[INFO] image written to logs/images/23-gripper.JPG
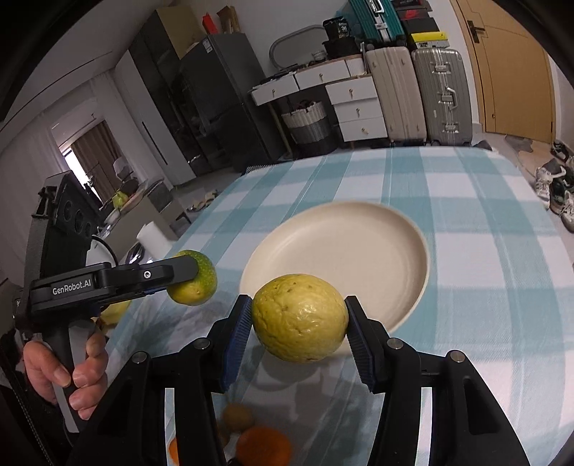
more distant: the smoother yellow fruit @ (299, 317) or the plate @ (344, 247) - the plate
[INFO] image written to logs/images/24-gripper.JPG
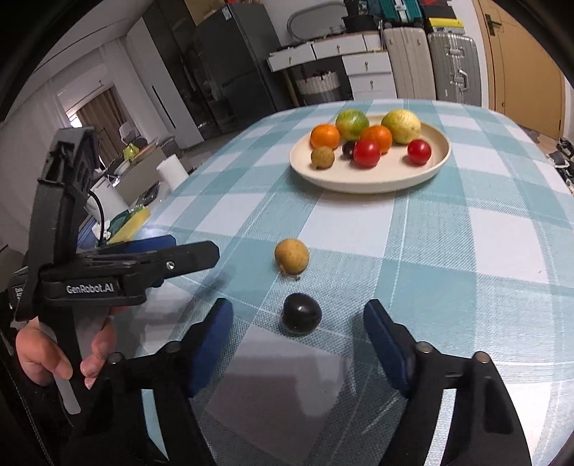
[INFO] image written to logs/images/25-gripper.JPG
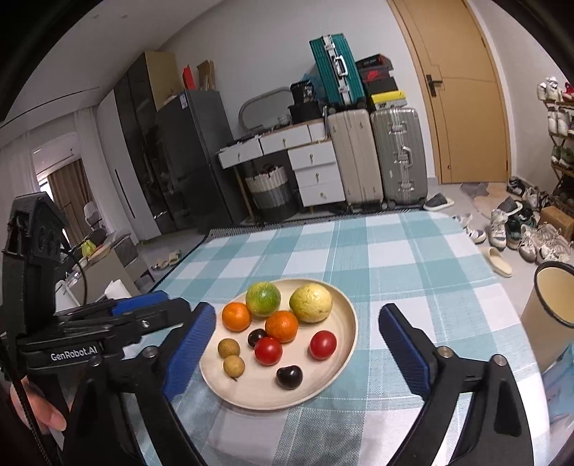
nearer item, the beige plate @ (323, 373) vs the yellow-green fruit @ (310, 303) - the beige plate
